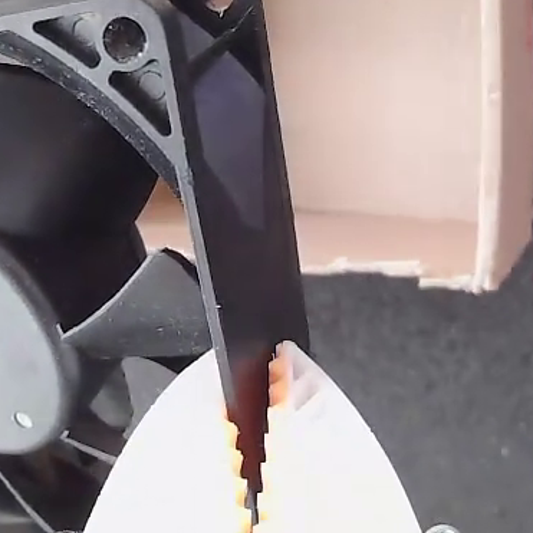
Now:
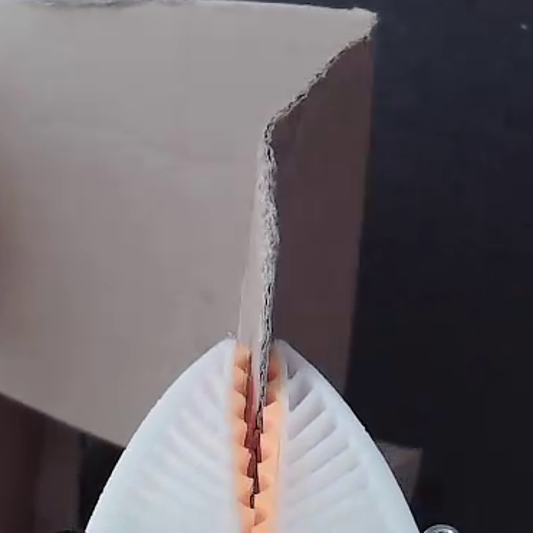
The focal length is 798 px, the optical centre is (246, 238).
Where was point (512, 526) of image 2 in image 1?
out of view
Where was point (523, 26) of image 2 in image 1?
out of view
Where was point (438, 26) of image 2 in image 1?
out of view
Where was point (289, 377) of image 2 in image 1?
moved
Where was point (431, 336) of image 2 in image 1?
out of view
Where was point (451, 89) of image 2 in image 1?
out of view
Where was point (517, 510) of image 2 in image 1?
out of view
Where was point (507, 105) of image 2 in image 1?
out of view
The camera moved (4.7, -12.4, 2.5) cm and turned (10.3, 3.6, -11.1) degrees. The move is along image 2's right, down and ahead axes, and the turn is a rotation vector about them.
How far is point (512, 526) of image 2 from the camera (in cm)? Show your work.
In image 1: out of view, so can't triangulate
Estimated depth ≈ 25.2 cm
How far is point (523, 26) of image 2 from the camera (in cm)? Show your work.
In image 1: out of view, so can't triangulate
Estimated depth ≈ 26.6 cm
